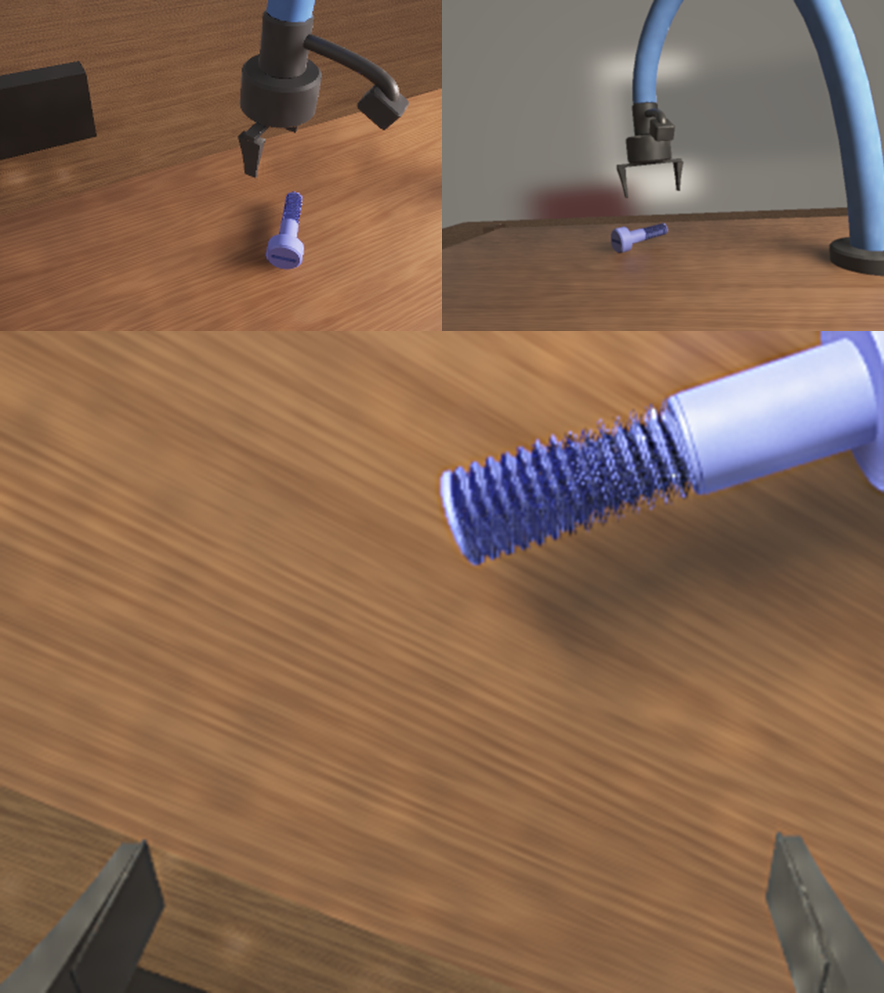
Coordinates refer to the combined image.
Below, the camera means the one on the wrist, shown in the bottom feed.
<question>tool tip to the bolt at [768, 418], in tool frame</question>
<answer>right: 52 mm, then up: 58 mm, then forward: 47 mm</answer>
